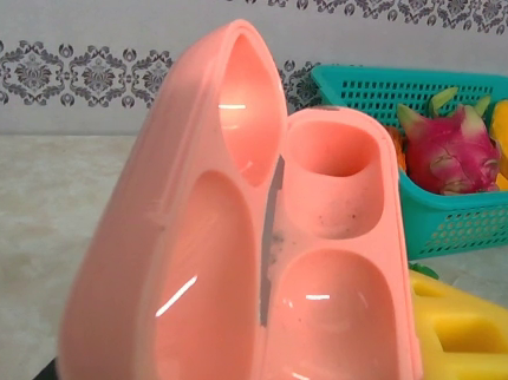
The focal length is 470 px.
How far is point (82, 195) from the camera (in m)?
0.432
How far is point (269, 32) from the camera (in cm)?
53.3
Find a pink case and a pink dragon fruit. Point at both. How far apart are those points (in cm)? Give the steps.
Pink case: pixel (331, 255), depth ≈ 6.6 cm
Pink dragon fruit: pixel (451, 152), depth ≈ 48.7 cm
Difference in the image plane ≈ 13.5 cm
Depth difference = 48.7 − 6.6 = 42.1 cm
Distance = √(difference in the image plane² + depth difference²) = √(13.5² + 42.1²) = 44.2 cm
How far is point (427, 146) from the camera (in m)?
0.507
